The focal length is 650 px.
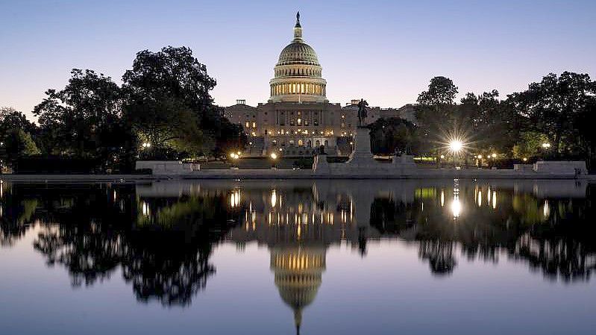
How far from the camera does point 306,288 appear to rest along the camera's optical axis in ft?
35.3

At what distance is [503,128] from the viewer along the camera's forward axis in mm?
70938

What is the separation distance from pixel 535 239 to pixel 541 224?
10.9 feet

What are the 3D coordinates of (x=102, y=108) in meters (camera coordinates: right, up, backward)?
(-17.82, 5.37, -58.97)

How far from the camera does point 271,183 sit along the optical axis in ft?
150

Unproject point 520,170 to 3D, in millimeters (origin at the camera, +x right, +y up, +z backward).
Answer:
(19536, -262, -56844)

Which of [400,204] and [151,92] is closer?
[400,204]

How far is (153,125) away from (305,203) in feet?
115

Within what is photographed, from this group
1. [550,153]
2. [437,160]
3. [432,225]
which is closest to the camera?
[432,225]

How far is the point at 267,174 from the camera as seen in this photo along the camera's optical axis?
5441cm

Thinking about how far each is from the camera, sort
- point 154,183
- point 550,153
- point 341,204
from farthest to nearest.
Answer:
point 550,153, point 154,183, point 341,204

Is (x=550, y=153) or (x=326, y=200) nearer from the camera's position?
(x=326, y=200)

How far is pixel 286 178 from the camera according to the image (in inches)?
2080

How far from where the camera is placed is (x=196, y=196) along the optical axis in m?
31.0

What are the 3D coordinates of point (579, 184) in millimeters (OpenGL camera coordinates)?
(19317, -1175, -44312)

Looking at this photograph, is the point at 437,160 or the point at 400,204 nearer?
the point at 400,204

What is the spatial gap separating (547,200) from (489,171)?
91.2 feet

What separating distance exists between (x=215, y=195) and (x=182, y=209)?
7801mm

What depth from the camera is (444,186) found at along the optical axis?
4056 centimetres

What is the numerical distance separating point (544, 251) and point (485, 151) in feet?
203

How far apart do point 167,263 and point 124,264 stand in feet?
2.74

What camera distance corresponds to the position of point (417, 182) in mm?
46844

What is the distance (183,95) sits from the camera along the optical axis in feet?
229
